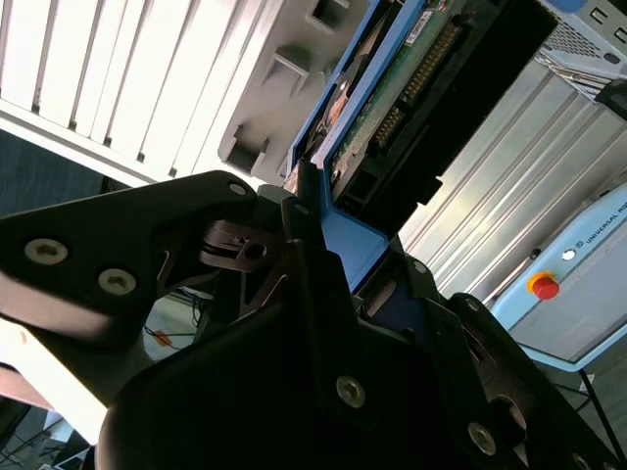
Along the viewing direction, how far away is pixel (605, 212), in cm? 45.5 cm
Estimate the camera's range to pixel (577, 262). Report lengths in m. 0.491 m
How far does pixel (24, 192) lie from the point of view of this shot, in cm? 136.4 cm
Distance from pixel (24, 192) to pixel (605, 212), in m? 1.652 m
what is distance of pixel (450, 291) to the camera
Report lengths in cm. 56.5 cm
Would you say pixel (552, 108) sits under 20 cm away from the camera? no
